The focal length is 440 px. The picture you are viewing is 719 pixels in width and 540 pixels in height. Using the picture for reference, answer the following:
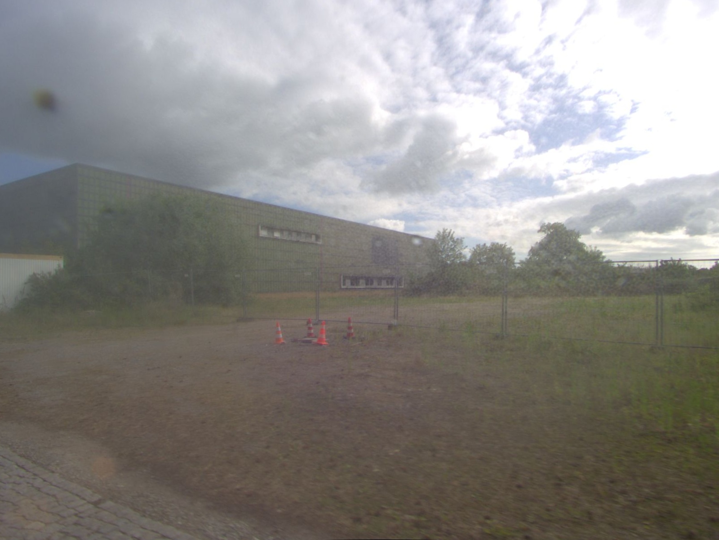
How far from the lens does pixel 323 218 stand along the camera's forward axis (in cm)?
5915

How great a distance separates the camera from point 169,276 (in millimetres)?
24423

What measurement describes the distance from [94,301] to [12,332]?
716cm

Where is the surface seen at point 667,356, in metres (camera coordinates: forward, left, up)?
(7.92, -5.74, -1.55)

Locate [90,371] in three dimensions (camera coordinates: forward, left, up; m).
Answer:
(7.95, 4.71, -1.71)

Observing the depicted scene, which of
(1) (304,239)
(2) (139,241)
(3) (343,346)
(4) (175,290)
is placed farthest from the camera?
(1) (304,239)

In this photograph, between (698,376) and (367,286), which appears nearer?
(698,376)

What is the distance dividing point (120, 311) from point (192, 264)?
625 centimetres

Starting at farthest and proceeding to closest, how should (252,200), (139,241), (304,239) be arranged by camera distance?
(304,239) > (252,200) > (139,241)

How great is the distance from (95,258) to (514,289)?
4315cm

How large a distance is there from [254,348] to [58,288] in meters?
15.0

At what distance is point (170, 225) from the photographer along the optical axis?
80.2 feet

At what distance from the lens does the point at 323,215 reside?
59.0m

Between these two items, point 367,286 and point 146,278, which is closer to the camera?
point 146,278

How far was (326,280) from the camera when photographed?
195 ft

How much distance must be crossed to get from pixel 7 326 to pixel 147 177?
26.2 metres

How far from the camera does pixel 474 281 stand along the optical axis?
53645 mm

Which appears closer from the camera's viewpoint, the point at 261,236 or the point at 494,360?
the point at 494,360

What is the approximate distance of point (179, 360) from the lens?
9048 mm

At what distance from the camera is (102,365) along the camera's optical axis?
862 centimetres

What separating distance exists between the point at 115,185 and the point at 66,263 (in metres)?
17.9

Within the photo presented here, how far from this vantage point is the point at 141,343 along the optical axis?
11445 mm

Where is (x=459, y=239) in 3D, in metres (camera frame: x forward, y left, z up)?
(53.29, -12.30, 3.62)
